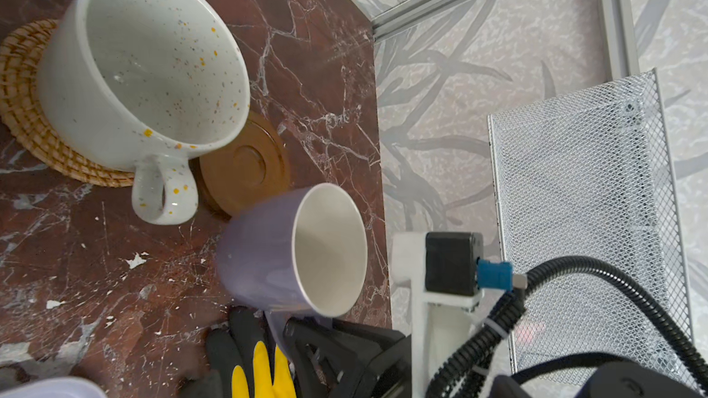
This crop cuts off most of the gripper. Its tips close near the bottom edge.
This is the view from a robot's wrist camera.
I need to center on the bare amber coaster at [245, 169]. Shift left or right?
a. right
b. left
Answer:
b
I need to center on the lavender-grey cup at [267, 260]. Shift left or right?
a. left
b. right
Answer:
a
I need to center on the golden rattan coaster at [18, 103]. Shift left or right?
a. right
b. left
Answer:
b
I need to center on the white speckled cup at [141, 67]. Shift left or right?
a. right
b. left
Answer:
b
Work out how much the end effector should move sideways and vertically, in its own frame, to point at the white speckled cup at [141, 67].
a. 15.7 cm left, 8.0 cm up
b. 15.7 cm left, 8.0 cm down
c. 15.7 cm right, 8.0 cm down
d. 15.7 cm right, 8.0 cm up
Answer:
a
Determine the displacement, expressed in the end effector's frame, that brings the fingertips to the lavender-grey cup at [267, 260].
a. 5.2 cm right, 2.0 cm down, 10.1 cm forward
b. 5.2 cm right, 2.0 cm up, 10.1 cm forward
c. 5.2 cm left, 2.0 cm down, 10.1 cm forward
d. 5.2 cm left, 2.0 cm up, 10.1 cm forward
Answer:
c
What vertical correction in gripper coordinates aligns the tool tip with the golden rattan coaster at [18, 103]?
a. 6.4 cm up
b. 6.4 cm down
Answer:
a
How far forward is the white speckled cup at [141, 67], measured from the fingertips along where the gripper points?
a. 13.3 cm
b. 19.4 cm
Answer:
b
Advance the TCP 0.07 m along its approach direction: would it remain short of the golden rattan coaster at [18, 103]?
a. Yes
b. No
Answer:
a
